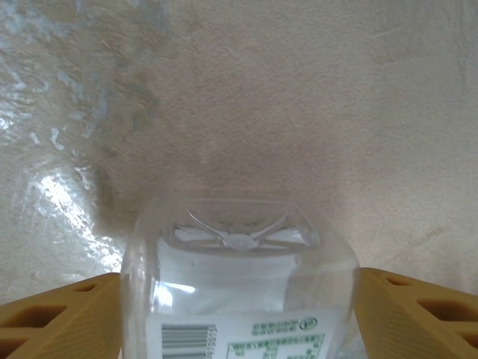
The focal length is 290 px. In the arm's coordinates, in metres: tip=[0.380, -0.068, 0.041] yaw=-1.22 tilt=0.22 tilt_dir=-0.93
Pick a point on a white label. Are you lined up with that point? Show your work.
White label: at (301, 334)
Where the gripper would land: (238, 283)
Error right in the image ≈ 0.013 m
Error up in the image ≈ 0.000 m
Image right, in the arm's axes = (cos(yaw), sin(yaw)) = (cos(-1.22), sin(-1.22)) = (0.344, -0.939)
Image up, in the arm's axes = (-sin(yaw), cos(yaw)) = (0.939, 0.344)
Move = error right × image right + error up × image up = 0.013 × (0.344, -0.939) + 0.000 × (0.939, 0.344) = (0.004, -0.012) m
New position = tip + move = (0.380, -0.068) + (0.004, -0.012) = (0.384, -0.080) m
Length of the move = √(0.004² + (-0.012)²) = 0.013 m
Lined up (within 0.02 m)? 0.013 < 0.02, so yes
